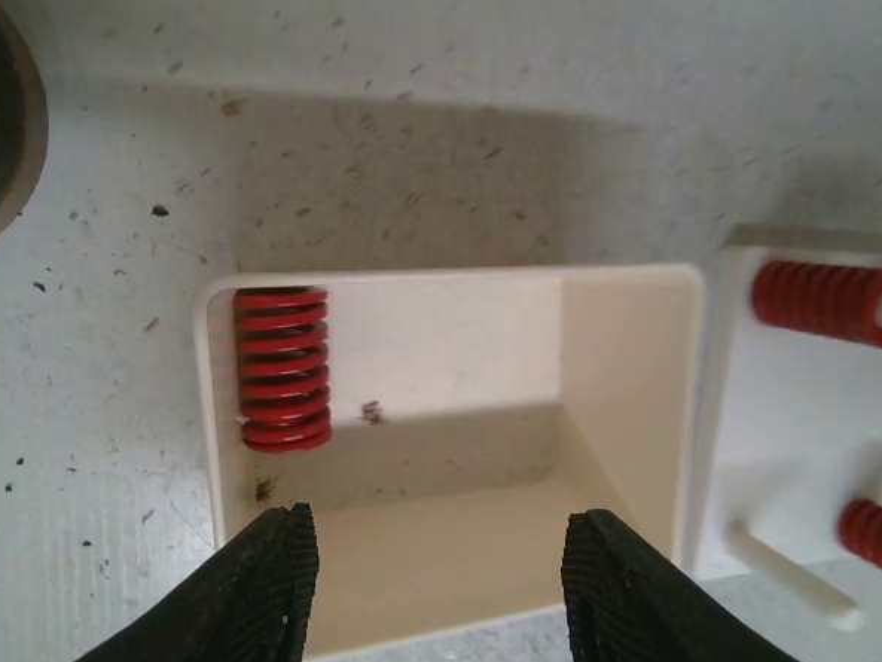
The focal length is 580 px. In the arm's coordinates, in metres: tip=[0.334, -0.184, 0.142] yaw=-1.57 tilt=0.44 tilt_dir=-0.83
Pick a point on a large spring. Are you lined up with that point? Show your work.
Large spring: pixel (827, 301)
Where the gripper would land: (335, 379)
Error right in the picture: about 0.181 m
Error up in the picture: about 0.026 m
Picture right, in the arm's axes = (cos(yaw), sin(yaw)) = (cos(-1.57), sin(-1.57)) = (0.001, -1.000)
Picture up, in the arm's axes = (-sin(yaw), cos(yaw)) = (1.000, 0.001)
Move = error right * picture right + error up * picture up = 0.181 * (0.001, -1.000) + 0.026 * (1.000, 0.001) = (0.026, -0.181) m
New position = tip + move = (0.334, -0.184) + (0.026, -0.181) = (0.360, -0.365) m
Distance to move = sqrt(0.026^2 + (-0.181)^2) = 0.183 m
Lined up (within 0.02 m)? 0.183 >= 0.02, so no
